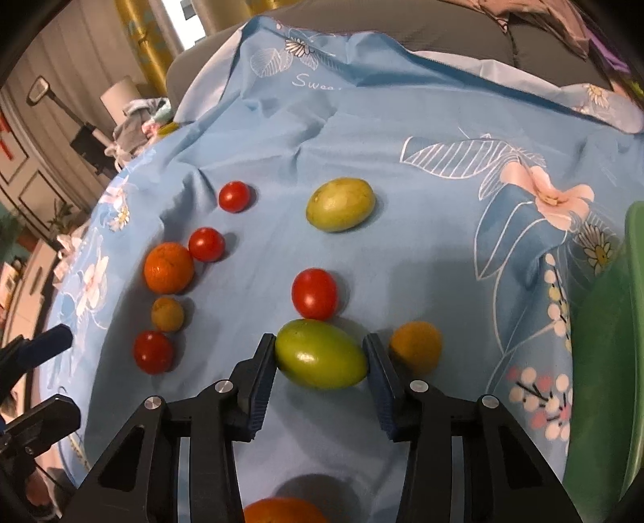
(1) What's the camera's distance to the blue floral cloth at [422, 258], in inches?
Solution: 5.6 in.
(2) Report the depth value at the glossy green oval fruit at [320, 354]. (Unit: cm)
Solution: 9.9 cm.
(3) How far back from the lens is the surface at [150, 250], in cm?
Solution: 16.9 cm.
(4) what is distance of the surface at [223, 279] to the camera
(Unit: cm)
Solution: 17.1 cm.
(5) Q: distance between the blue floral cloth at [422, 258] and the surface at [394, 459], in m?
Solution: 0.115 m.
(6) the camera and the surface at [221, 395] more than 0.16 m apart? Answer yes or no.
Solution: No.
